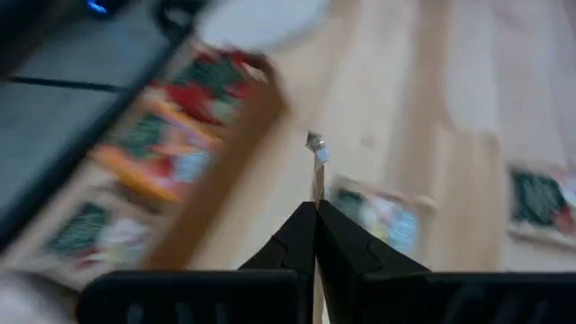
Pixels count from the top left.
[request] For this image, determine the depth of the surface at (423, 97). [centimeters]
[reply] around 28.2 centimeters
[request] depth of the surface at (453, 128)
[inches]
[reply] around 10.0 inches
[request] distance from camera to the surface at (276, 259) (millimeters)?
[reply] around 64 millimeters
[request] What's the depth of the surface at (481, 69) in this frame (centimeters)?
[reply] around 28.7 centimeters
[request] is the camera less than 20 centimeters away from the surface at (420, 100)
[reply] no
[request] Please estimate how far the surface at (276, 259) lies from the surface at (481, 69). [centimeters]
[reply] around 31.7 centimeters
